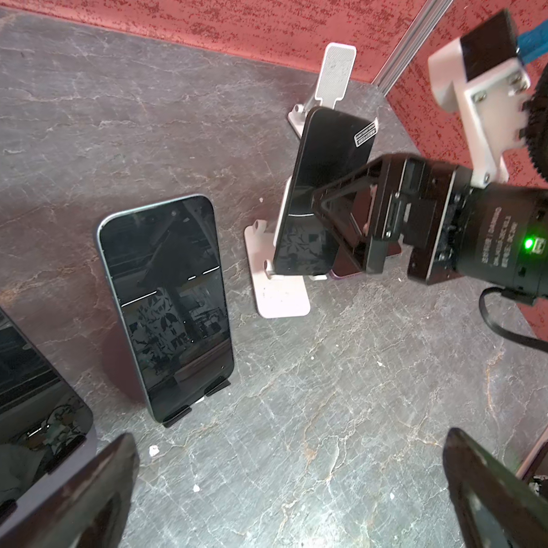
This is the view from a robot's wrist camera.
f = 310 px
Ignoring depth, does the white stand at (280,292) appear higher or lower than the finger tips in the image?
Higher
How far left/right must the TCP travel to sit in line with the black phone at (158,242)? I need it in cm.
Left by 7.7 centimetres
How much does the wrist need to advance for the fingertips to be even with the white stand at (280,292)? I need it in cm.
24.2 centimetres
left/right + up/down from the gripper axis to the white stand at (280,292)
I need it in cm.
Left by 1.1 centimetres; down by 9.1 centimetres
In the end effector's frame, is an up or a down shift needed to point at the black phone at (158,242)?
Up
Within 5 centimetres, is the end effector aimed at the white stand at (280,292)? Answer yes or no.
No
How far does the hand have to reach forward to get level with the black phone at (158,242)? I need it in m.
0.106 metres
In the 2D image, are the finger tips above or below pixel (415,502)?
Above
